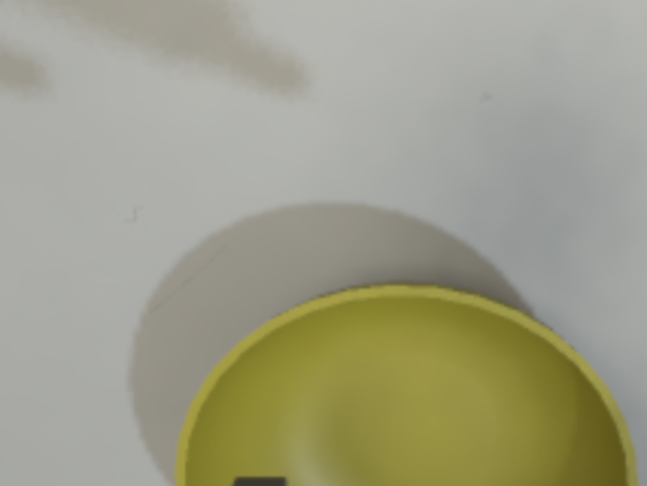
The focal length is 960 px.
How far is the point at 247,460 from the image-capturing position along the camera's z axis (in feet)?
1.057

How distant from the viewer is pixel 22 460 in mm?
356

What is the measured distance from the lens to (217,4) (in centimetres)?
28.7

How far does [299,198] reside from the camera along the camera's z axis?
30.5 centimetres
